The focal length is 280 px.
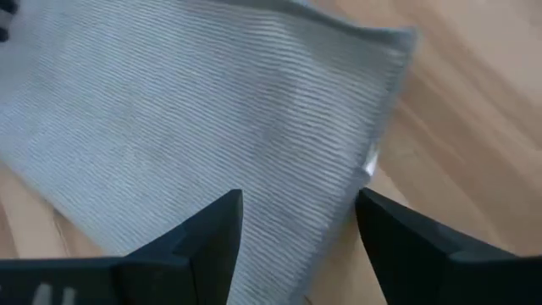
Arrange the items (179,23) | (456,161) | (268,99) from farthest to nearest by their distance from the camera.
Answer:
(179,23), (268,99), (456,161)

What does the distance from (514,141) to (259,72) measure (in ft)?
0.348

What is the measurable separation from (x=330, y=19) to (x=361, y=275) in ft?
0.362

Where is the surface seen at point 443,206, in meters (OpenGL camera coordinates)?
(0.063, -0.020, -0.102)

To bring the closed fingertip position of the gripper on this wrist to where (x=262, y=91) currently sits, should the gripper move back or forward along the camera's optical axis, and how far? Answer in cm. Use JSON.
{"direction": "forward", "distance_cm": 2.3}

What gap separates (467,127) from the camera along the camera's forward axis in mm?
102

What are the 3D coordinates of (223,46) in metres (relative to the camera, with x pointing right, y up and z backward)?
(-0.026, 0.056, -0.143)

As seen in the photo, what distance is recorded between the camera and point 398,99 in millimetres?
111

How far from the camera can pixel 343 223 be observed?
4.48 inches

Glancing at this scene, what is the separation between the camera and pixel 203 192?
138mm

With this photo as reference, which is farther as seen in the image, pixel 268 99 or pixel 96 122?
pixel 96 122

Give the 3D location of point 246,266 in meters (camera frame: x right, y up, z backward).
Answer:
(-0.013, -0.052, -0.125)

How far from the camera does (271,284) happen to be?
121 mm

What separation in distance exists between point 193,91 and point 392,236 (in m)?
0.118

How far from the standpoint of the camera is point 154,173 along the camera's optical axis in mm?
149

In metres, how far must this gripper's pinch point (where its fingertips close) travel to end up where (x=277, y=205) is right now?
0.018

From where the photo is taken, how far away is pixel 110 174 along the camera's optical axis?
6.33 inches

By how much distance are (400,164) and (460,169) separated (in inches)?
0.82

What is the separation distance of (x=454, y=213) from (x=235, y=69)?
0.115 meters

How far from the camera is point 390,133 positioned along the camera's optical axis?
0.365ft

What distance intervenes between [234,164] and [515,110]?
0.374 feet

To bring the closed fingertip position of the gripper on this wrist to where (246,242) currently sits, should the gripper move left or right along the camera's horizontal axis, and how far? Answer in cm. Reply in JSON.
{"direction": "left", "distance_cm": 2.3}

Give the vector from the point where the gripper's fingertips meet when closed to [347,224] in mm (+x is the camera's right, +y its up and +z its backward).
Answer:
(20, -11, -4)

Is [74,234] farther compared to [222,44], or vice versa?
[74,234]

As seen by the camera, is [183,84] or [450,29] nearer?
[450,29]

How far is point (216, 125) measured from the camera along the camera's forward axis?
14.0 centimetres

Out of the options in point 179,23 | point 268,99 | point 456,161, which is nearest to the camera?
point 456,161
